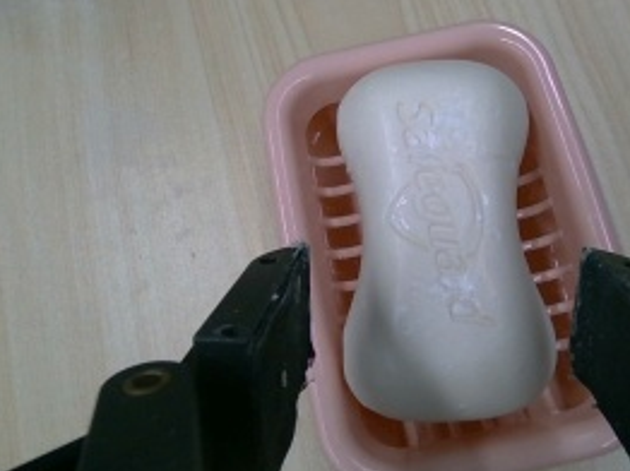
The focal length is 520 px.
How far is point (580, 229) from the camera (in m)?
0.14
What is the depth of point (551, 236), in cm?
15.1
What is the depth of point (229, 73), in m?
0.19
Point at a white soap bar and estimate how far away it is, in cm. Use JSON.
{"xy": [446, 335], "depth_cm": 11.6}
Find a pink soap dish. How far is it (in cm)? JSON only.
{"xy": [400, 460], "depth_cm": 12.7}
